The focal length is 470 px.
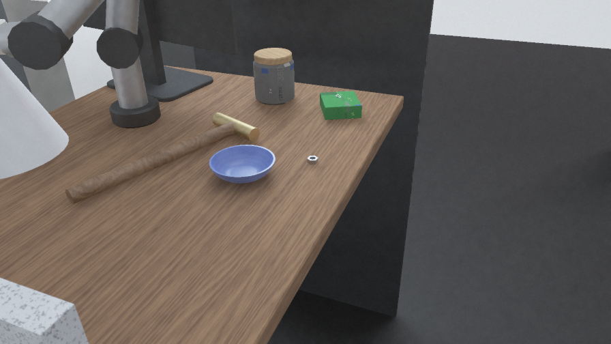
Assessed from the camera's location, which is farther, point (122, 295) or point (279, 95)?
point (279, 95)

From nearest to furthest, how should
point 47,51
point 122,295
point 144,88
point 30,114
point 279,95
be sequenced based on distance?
1. point 30,114
2. point 122,295
3. point 47,51
4. point 144,88
5. point 279,95

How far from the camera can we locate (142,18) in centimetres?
105.3

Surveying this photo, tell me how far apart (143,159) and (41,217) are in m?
0.173

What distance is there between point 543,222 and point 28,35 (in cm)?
216.5

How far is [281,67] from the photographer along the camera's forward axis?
0.995 m

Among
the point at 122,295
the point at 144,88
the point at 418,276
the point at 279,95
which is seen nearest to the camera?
the point at 122,295

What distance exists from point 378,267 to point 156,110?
38.74 inches

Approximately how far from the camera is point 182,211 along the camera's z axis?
699 millimetres

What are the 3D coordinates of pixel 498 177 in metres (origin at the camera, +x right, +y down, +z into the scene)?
(1.034, 0.027, 2.539)

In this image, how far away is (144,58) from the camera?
1111mm

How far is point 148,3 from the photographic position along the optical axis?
1042mm

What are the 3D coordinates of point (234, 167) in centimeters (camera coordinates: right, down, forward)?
(-11.9, -0.7, 79.9)

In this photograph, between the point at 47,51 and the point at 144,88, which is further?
the point at 144,88

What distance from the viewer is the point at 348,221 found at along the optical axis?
5.210 feet

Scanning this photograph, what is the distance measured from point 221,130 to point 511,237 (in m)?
1.665

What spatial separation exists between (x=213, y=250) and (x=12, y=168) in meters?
0.280

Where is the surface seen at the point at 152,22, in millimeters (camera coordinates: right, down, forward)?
(-344, -336, 1063)

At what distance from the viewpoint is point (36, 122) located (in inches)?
16.17

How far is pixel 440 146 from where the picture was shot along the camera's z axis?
2850 millimetres

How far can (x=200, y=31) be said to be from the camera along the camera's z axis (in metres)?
1.014

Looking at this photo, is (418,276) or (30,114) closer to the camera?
(30,114)

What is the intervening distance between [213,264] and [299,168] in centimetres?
25.9
